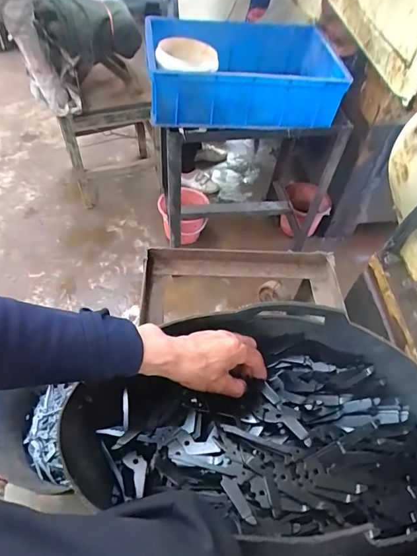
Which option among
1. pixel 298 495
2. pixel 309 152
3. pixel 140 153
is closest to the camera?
pixel 298 495

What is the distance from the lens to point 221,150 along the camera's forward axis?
2194 mm

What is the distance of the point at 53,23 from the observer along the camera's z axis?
1.334m

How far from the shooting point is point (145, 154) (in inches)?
82.47

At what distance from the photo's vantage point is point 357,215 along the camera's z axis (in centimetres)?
176.2

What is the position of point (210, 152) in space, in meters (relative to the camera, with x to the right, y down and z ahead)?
(0.009, -0.696, 2.179)

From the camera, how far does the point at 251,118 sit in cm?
106.5

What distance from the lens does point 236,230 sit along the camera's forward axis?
1.906m

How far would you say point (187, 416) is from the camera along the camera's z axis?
0.479m

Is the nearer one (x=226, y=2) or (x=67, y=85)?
(x=226, y=2)

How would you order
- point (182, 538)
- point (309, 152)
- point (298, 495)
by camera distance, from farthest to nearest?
point (309, 152) > point (298, 495) > point (182, 538)

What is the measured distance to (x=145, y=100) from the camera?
153.5 cm

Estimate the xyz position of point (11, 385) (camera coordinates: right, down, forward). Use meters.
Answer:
(-0.179, 0.098, 0.339)

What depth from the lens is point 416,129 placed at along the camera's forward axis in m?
0.656

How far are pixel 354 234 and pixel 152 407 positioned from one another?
1.591 metres

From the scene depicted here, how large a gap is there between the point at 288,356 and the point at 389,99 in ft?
3.672

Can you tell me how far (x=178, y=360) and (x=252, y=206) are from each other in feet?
4.208

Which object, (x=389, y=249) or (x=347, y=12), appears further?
(x=389, y=249)

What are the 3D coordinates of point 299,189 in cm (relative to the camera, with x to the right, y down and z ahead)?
(40.3, -39.5, 174.7)

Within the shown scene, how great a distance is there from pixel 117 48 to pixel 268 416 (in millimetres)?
1436

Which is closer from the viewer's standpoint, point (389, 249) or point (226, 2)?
point (389, 249)

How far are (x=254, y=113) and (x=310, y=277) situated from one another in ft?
1.719

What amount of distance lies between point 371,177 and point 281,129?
666mm
